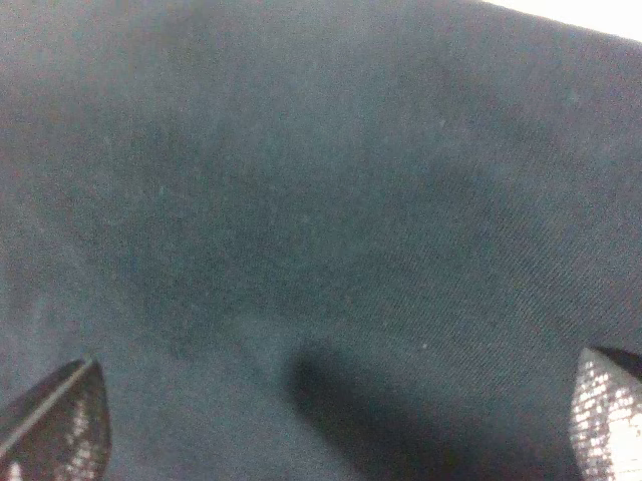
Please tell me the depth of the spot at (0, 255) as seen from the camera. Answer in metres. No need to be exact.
0.17 metres
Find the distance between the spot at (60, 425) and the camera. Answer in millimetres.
104 millimetres
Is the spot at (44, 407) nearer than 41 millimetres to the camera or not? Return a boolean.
False
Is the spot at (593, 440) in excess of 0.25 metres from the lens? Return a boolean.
False
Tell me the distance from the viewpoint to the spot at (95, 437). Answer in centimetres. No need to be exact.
12 centimetres
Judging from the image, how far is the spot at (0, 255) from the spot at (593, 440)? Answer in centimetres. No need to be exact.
16 centimetres
